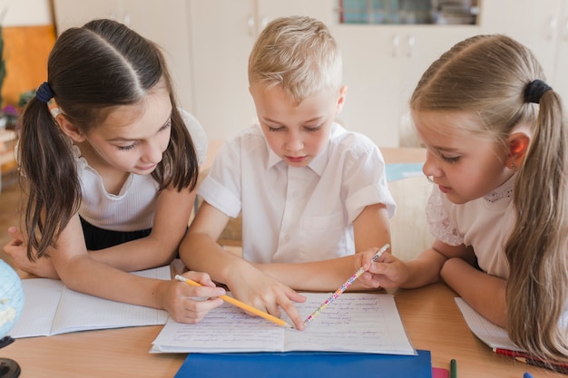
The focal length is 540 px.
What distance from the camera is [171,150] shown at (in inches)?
46.6

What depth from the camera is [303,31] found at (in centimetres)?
113

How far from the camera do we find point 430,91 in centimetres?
90

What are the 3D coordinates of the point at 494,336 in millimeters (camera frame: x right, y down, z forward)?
(332, 233, 855)

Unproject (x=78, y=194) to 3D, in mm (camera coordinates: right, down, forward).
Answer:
(-423, 11, 1117)

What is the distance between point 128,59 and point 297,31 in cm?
35

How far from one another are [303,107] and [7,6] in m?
3.66

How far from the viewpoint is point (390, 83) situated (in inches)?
141

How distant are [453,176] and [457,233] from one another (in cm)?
24

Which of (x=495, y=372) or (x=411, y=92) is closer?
(x=495, y=372)

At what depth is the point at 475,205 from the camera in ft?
3.44

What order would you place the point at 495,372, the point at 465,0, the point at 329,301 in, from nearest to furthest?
the point at 495,372, the point at 329,301, the point at 465,0

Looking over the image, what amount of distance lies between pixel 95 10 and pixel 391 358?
12.8 ft

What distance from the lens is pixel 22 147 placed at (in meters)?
1.07

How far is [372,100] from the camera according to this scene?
3.64 metres

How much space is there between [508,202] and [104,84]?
2.49 feet

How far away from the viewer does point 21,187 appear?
3.79 ft

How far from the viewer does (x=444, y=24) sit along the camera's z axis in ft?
11.2

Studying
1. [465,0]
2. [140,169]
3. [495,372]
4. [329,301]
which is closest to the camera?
[495,372]

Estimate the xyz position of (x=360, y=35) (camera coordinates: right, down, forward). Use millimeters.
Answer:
(497, -995, 3523)

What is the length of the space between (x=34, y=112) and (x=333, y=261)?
0.65 metres

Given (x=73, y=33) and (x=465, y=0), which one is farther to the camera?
(x=465, y=0)

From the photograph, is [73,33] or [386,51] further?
[386,51]
